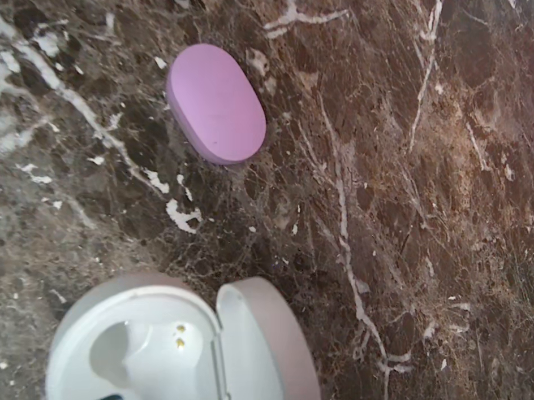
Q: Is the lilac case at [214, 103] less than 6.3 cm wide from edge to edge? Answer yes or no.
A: Yes
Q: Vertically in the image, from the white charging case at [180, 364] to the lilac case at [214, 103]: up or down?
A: Up
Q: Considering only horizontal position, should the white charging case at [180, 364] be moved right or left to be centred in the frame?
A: Right
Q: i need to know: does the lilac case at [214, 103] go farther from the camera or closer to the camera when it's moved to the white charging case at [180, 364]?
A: Closer
